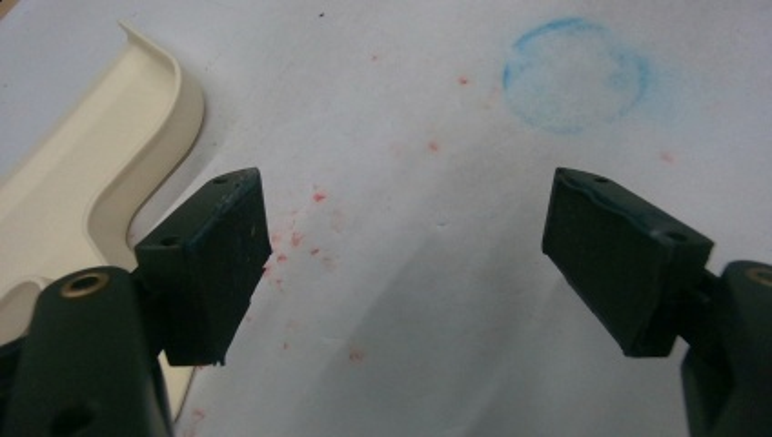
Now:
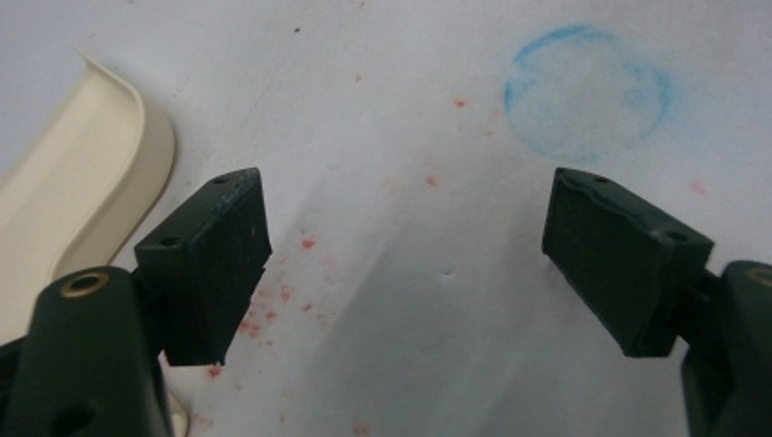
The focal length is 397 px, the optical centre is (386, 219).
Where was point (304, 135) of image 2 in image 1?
[322, 105]
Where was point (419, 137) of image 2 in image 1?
[425, 109]
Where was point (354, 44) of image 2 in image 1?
[372, 28]
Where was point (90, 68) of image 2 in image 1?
[131, 41]
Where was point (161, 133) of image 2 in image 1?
[193, 98]
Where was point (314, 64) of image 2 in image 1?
[335, 45]
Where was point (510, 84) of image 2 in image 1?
[509, 66]
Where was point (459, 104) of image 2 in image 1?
[463, 82]
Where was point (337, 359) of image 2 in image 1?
[339, 295]
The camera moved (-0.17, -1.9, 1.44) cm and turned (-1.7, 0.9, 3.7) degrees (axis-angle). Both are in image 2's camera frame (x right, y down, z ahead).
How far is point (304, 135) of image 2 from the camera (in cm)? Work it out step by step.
In image 1: (322, 105)
Lens distortion: small
Without the rotation = (322, 105) rotated by (1.7, -0.9, -3.7) degrees = (307, 96)
Shift in y = 96 - 135 = -39 px
Pixels from centre = 96 - 219 = -123 px
Depth = (focal length * move down - pixels from centre * move ahead) / shift = (397 * (-1.9) - (-123) * 1.44) / (-39) = (-754.3 - (-177.12)) / (-39) = -577.18 / (-39) = 14.8 cm
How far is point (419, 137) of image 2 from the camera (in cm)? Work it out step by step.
In image 1: (425, 109)
Lens distortion: small
Without the rotation = (425, 109) rotated by (1.7, -0.9, -3.7) degrees = (411, 94)
Shift in y = 94 - 137 = -43 px
Pixels from centre = 94 - 219 = -125 px
Depth = (focal length * move down - pixels from centre * move ahead) / shift = (397 * (-1.9) - (-125) * 1.44) / (-43) = (-754.3 - (-180)) / (-43) = -574.3 / (-43) = 13.4 cm
